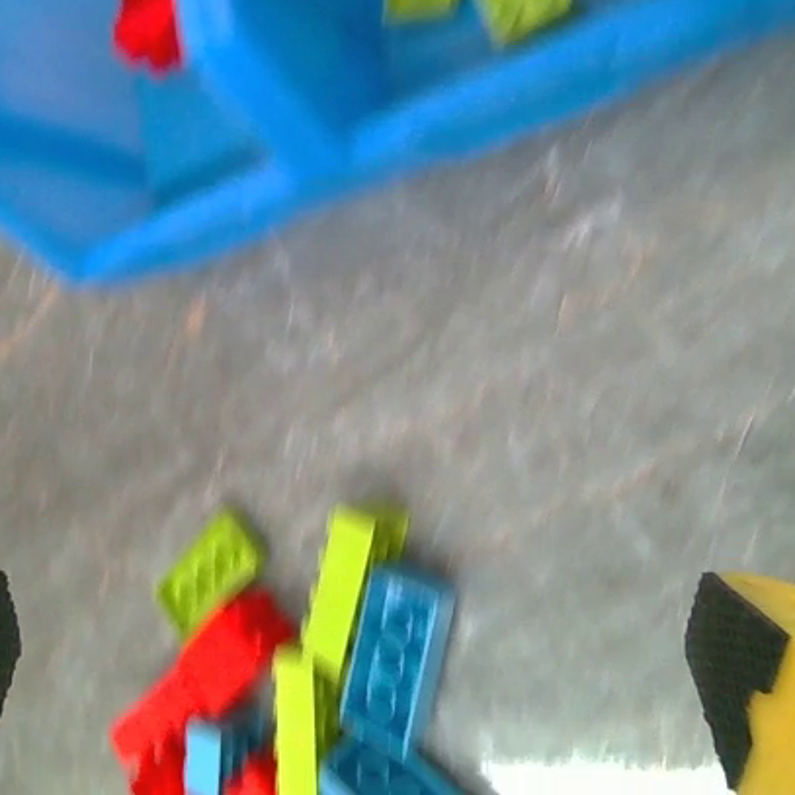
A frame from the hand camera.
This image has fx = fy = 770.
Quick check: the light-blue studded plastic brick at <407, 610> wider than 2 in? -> Nope
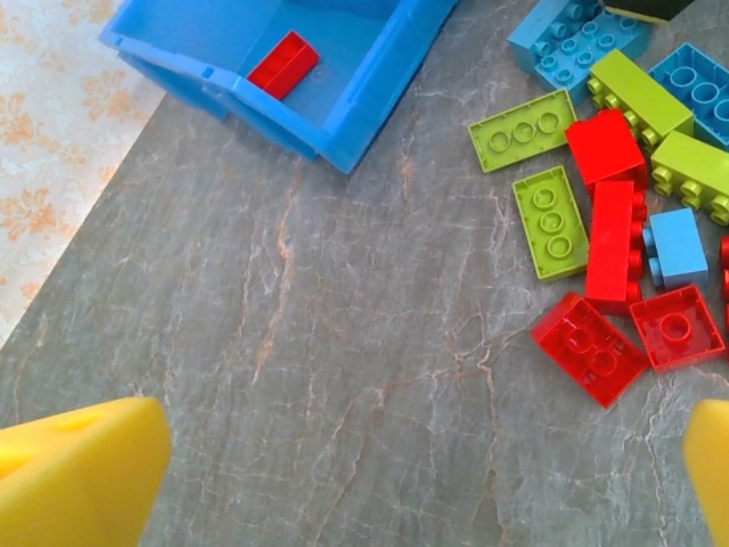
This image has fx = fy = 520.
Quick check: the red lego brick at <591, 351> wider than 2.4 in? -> Nope
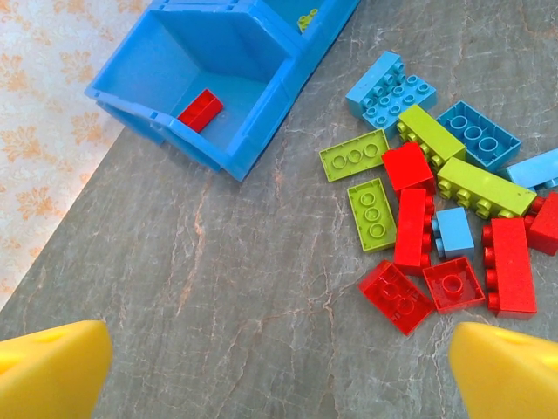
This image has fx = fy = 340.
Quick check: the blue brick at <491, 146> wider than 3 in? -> Nope
